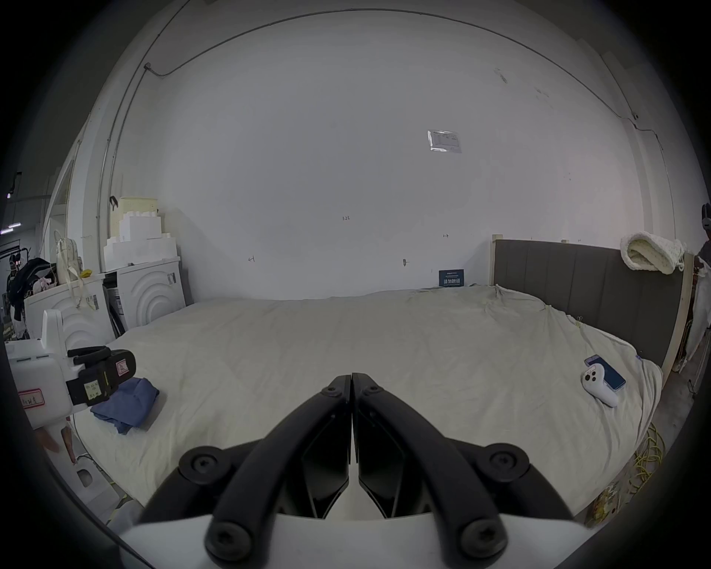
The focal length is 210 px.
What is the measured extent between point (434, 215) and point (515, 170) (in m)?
0.773

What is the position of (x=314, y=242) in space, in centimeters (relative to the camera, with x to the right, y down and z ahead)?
(-25.1, -26.0, 123.9)

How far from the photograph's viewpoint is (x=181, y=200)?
119.3 centimetres

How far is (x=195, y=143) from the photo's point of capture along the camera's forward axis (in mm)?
1094

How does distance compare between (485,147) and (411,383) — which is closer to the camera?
(411,383)

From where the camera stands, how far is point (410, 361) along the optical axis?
51.5cm

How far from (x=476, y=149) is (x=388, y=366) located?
144.1cm

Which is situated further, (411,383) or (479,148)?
(479,148)

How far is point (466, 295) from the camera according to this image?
0.991 meters

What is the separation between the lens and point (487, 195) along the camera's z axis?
113.3cm

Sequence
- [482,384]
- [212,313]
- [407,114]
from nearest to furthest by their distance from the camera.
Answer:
1. [482,384]
2. [212,313]
3. [407,114]

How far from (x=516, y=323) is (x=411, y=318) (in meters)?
0.404

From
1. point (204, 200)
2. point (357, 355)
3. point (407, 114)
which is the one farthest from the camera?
point (204, 200)

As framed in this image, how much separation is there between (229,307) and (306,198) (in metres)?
0.793

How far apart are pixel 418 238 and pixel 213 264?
1414 mm

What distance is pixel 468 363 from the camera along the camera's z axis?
467 mm

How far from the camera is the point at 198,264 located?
129.1cm

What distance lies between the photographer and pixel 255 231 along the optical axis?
1.235 metres

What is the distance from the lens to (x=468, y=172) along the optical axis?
1.110m

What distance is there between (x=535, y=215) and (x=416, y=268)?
1.049 meters

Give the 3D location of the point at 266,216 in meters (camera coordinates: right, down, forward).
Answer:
(-0.566, -0.435, 1.214)

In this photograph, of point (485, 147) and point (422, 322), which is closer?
point (422, 322)

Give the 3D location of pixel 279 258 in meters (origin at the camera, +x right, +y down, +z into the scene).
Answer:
(-0.484, -0.166, 1.266)
